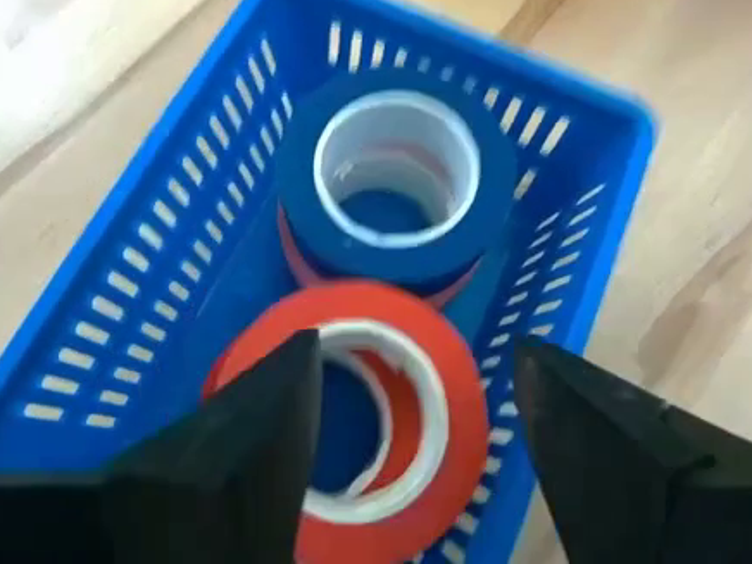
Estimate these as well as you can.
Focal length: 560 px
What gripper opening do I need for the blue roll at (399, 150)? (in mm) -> It measures about 71 millimetres.
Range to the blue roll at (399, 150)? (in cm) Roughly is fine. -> Approximately 18 centimetres.
